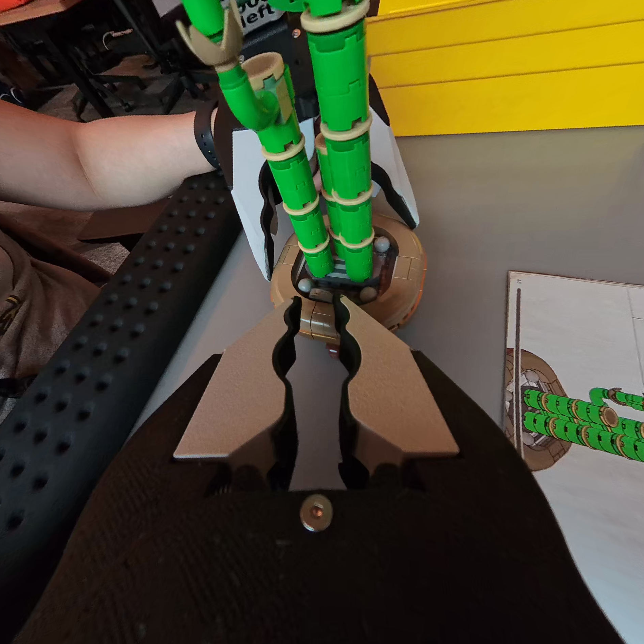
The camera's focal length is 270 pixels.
- What's the z-distance of pixel x=516, y=359 from the camera?
Options: 34.9cm | 17.6cm | 69.0cm | 8.9cm
- 17.6cm
- Of the pot at x=401, y=278 and the yellow box at x=507, y=67, which sits deeper in the scene?
Options: the pot | the yellow box
- the yellow box
- What's the z-distance of the open instruction booklet at x=577, y=349 from the camera?
Options: 5.4cm | 9.6cm | 17.2cm | 30.8cm
- 17.2cm
